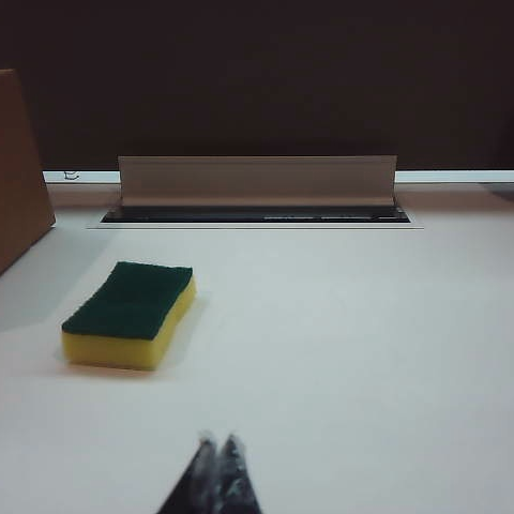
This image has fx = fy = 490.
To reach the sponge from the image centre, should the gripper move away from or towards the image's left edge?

Towards

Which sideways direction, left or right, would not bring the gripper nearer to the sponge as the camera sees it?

Right

